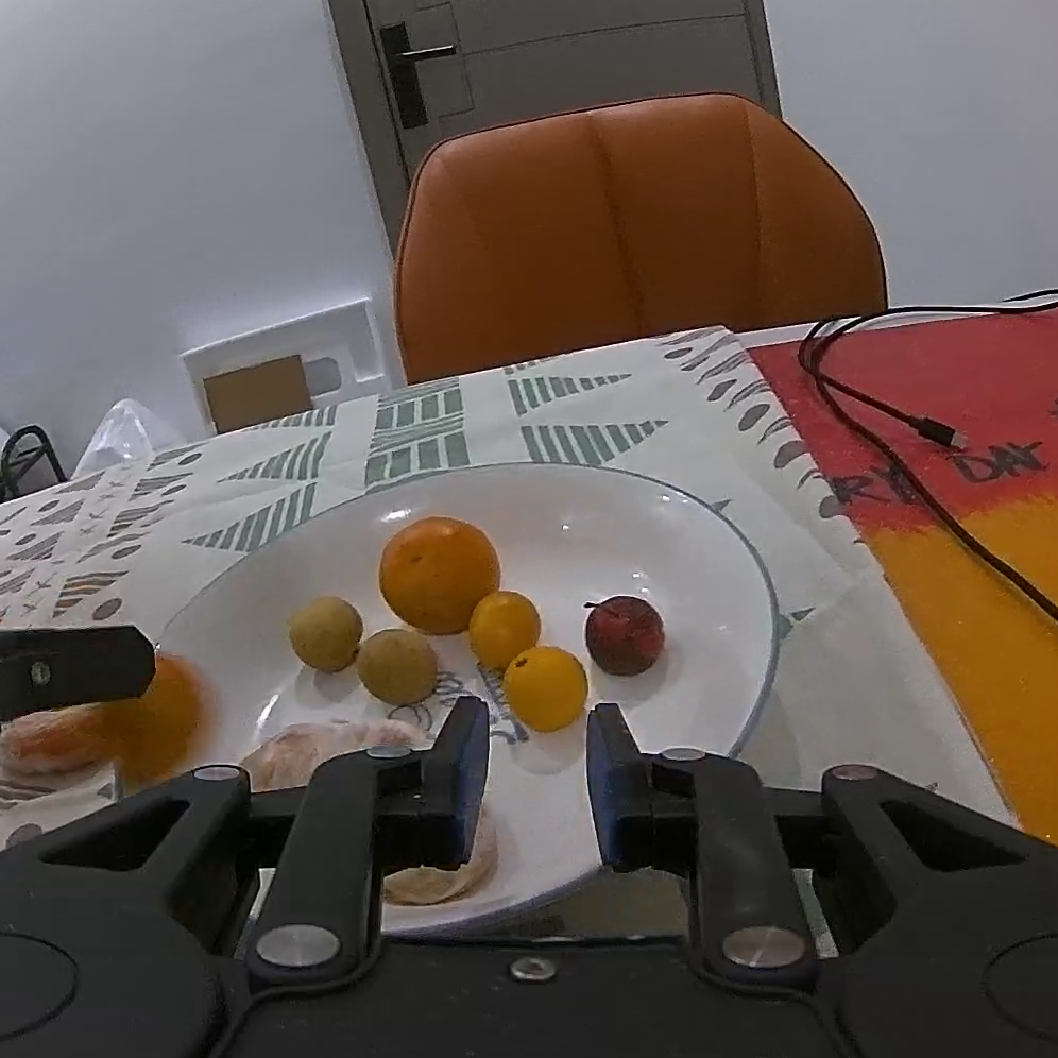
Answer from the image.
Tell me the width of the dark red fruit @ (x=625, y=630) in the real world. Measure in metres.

approx. 0.024 metres

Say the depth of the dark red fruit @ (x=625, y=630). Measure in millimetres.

approx. 241 millimetres

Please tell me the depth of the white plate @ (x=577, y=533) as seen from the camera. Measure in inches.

approx. 11.4 inches

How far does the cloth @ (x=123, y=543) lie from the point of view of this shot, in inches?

approx. 15.8 inches

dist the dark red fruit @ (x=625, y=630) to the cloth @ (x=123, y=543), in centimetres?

approx. 30.4 centimetres

